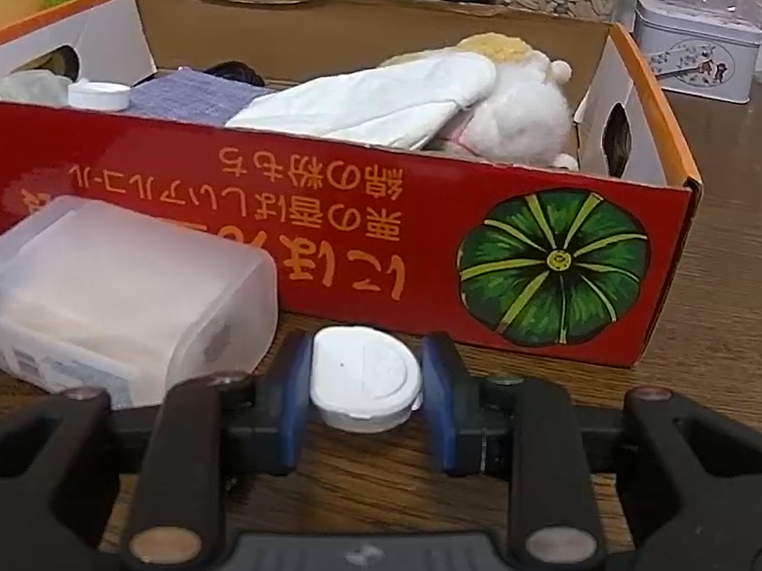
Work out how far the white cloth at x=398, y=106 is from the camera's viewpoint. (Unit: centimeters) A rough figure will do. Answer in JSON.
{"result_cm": 25}
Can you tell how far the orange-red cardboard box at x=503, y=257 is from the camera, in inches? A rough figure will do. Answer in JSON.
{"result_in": 8}
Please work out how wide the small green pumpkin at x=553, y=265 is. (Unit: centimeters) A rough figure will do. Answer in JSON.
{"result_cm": 6}
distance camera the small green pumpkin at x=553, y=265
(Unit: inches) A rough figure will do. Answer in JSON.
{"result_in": 8}
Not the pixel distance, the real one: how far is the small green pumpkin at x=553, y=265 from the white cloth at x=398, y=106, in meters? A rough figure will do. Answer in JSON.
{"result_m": 0.08}
